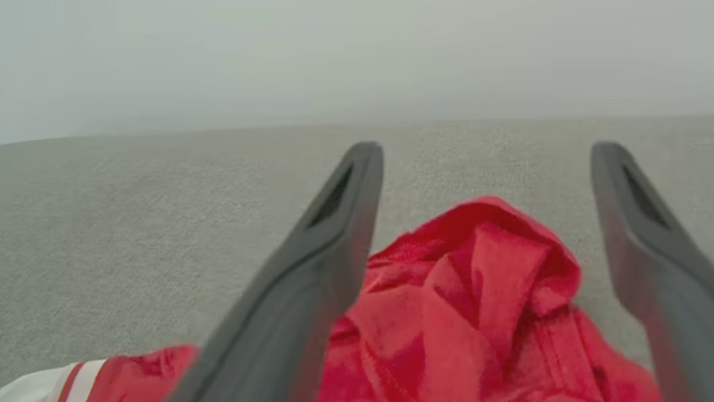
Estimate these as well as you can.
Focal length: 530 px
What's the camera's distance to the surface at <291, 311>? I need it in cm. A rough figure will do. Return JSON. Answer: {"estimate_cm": 8}
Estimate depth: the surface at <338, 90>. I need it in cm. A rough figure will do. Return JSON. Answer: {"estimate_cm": 70}
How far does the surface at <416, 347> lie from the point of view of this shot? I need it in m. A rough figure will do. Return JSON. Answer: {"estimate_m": 0.23}
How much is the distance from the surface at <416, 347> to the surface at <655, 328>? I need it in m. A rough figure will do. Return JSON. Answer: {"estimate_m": 0.16}
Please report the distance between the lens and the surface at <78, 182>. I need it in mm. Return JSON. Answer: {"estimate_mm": 536}
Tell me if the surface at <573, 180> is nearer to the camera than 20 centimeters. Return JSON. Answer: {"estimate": false}
